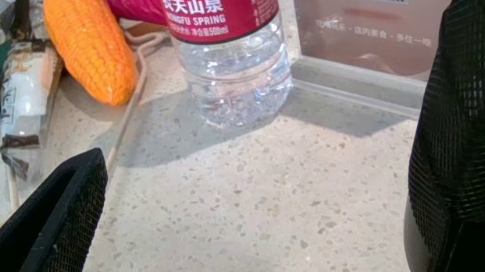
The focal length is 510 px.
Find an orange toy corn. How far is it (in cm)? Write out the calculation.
Position in the image: (83, 29)
Opposite edges: (62, 58), (120, 27)
Apparent size = sqrt((120 - 62)^2 + (58 - 27)^2) = 66 px
True size: about 4.5 cm
Depth = focal length * true size / apparent size = 510 * 4.5 / 66 = 34.8 cm
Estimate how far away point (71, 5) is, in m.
0.36
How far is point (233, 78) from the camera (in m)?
0.28
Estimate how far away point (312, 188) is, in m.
0.26
